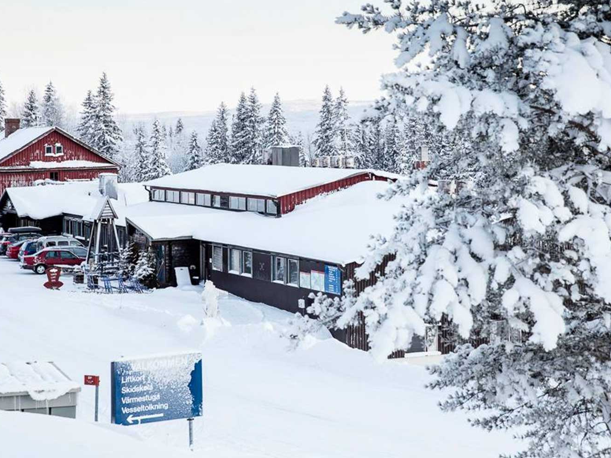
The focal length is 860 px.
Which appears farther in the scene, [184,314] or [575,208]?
[184,314]

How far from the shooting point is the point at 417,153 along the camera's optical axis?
7420 cm

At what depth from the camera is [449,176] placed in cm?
1007

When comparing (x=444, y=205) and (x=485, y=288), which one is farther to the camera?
(x=444, y=205)

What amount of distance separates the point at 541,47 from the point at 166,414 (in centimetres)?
998

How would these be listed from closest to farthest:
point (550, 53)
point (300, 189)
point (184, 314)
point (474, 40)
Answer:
1. point (550, 53)
2. point (474, 40)
3. point (184, 314)
4. point (300, 189)

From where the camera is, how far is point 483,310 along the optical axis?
896 centimetres

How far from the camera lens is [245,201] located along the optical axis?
4028 cm

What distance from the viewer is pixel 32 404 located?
555 inches

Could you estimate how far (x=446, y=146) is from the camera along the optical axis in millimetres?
12333

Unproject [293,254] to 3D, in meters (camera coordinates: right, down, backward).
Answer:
(-0.41, 0.90, -31.07)

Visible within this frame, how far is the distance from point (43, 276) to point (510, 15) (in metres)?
34.7

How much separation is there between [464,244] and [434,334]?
11.5 feet

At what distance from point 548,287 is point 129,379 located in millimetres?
9046

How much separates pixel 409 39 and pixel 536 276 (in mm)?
2871

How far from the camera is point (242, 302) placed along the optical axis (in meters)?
33.8

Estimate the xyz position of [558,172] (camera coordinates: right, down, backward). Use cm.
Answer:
(252, -57, -855)

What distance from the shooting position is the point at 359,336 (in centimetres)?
2786

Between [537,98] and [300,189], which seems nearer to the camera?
[537,98]

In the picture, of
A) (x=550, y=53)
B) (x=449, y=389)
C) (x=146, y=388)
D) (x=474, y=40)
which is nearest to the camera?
(x=550, y=53)

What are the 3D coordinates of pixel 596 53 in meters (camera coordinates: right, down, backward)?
(2.60, -1.56, -7.68)

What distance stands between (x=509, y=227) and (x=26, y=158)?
60967 mm

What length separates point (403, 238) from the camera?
8.85 m
